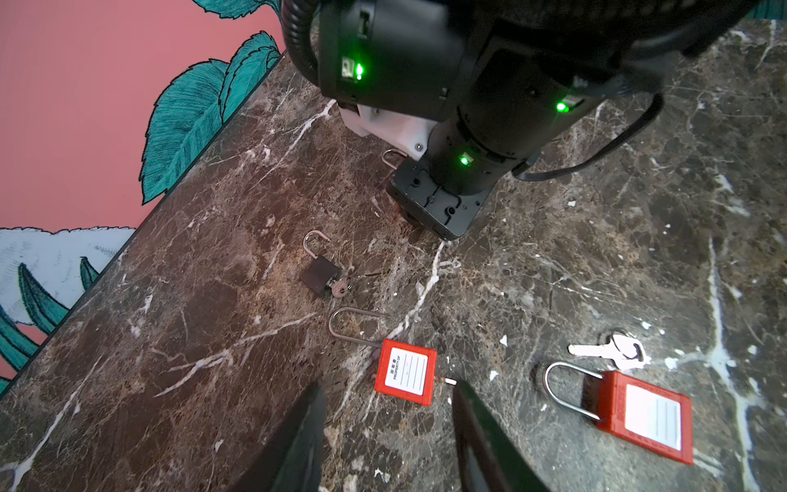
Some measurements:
In image terms, the vertical direction the small dark padlock at [321, 277] must move to reach the red padlock at [643, 412] is down.
toward the red padlock at [643, 412], the camera-relative depth direction for the small dark padlock at [321, 277]: closer
Which way the small dark padlock at [321, 277] moves to reach the red padlock at [643, 412], left or right in the image: right.
